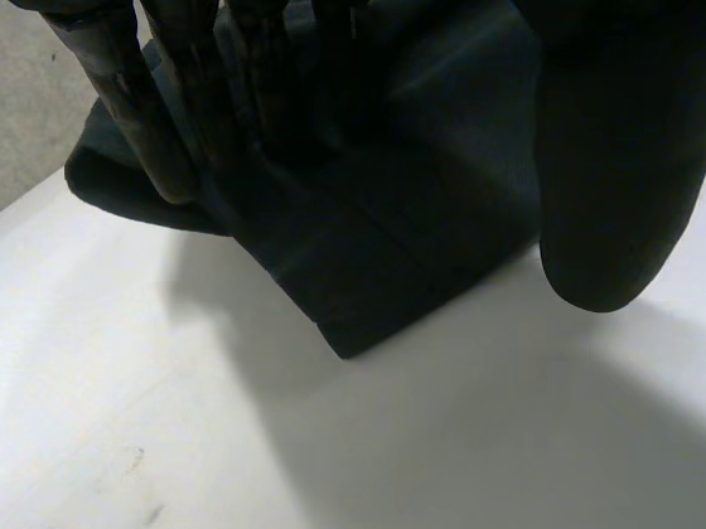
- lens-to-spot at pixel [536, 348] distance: 20 centimetres.
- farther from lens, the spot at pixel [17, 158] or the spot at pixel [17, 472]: The spot at pixel [17, 158].
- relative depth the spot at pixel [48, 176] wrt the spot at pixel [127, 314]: 31 centimetres.
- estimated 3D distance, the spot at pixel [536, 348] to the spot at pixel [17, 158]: 63 centimetres.
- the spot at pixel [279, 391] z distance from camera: 22 centimetres.
